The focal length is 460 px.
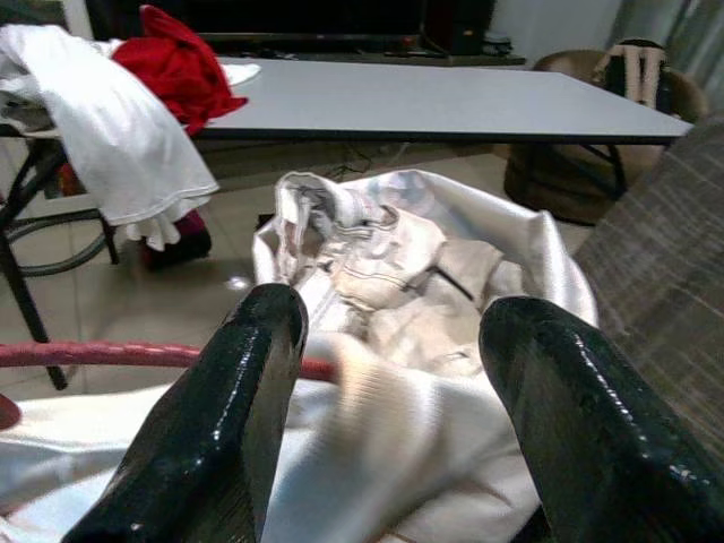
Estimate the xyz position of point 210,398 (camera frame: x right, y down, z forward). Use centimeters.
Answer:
(-2.0, 1.7, 6.1)

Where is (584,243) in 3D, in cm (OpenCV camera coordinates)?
(33.0, -3.7, 67.1)

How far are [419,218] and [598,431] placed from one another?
55.9cm

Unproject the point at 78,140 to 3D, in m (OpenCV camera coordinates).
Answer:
(-0.486, -0.221, 0.777)

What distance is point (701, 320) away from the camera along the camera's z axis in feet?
1.50

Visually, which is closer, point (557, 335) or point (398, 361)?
point (557, 335)

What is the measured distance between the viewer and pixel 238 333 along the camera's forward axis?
73 millimetres

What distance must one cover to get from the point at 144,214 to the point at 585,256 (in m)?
0.76

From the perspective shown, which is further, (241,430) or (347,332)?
(347,332)

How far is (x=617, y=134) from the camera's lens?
1.02 m

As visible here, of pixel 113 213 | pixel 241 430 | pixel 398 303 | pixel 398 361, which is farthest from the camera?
pixel 113 213

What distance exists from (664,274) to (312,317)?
0.41m

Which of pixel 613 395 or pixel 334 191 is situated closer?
pixel 613 395

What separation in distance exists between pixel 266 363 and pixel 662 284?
576mm

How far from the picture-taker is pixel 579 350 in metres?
0.07

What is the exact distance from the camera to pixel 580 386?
66 mm

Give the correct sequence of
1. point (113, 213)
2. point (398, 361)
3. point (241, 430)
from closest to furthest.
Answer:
point (241, 430)
point (398, 361)
point (113, 213)

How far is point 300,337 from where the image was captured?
10.1 cm

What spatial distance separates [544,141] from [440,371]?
0.80 m

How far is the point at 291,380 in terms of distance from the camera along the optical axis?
0.09 meters

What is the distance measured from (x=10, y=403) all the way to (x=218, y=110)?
89.2 cm

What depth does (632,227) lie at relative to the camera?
59.2 cm

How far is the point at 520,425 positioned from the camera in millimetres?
87
